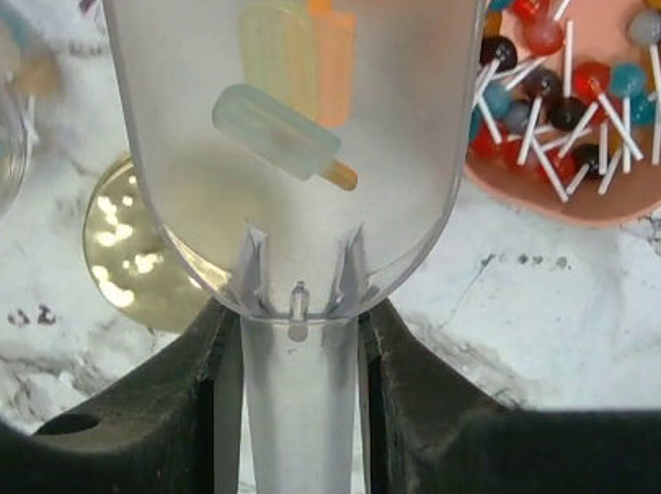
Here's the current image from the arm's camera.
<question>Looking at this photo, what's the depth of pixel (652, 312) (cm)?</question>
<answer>About 31.1 cm</answer>
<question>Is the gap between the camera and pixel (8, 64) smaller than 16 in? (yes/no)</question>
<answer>Yes</answer>
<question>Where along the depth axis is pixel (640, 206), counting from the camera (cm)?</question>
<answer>About 23.5 cm</answer>
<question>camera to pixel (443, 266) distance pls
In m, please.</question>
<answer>About 0.288 m</answer>
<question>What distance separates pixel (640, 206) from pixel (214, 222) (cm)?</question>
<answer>About 18.0 cm</answer>
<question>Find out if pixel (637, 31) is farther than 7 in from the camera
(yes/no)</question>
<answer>Yes</answer>
